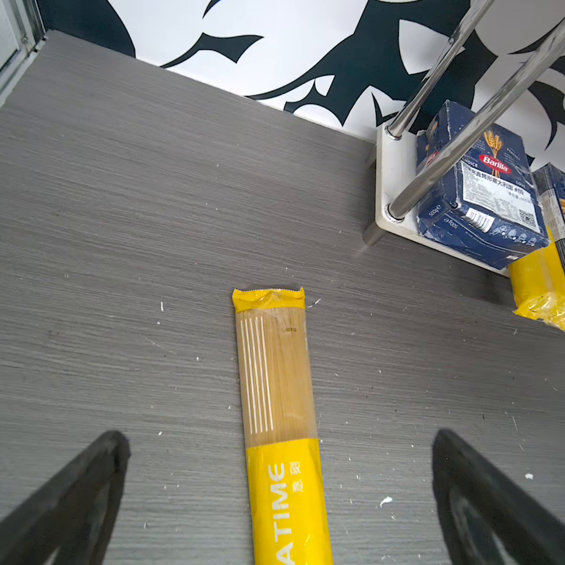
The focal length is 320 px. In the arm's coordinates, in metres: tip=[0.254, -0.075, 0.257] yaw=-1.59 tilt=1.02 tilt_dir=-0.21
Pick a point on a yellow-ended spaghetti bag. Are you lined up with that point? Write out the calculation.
Yellow-ended spaghetti bag: pixel (290, 526)
Where the gripper would land if lowered straight down: (196, 461)
Gap right in the picture ≈ 0.080 m
Gap up in the picture ≈ -0.045 m
Picture right, in the arm's axes = (cos(yaw), sin(yaw)) = (cos(-1.59), sin(-1.59)) = (-0.019, -1.000)
Picture up, in the arm's axes = (-sin(yaw), cos(yaw)) = (1.000, -0.019)
Move = gap right · picture right + gap up · picture up = 0.080 · (-0.019, -1.000) + (-0.045) · (1.000, -0.019) = (-0.047, -0.079) m
New position = tip + move = (0.254, -0.075) + (-0.047, -0.079) = (0.207, -0.154) m
Distance to move = √((-0.047)² + (-0.079)²) = 0.092 m
Lined up (within 0.02 m)? 0.092 ≥ 0.02, so no
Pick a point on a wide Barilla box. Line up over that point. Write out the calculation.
Wide Barilla box: pixel (478, 213)
Where the gripper would land if lowered straight down: (196, 461)
Gap right in the picture ≈ 0.290 m
Gap up in the picture ≈ 0.240 m
Picture right, in the arm's axes = (cos(yaw), sin(yaw)) = (cos(-1.59), sin(-1.59)) = (-0.019, -1.000)
Picture up, in the arm's axes = (-sin(yaw), cos(yaw)) = (1.000, -0.019)
Move = gap right · picture right + gap up · picture up = 0.290 · (-0.019, -1.000) + 0.240 · (1.000, -0.019) = (0.234, -0.295) m
New position = tip + move = (0.254, -0.075) + (0.234, -0.295) = (0.488, -0.370) m
Distance to move = √(0.234² + (-0.295)²) = 0.377 m
Lined up before the move (within 0.02 m)? 0.377 ≥ 0.02, so no
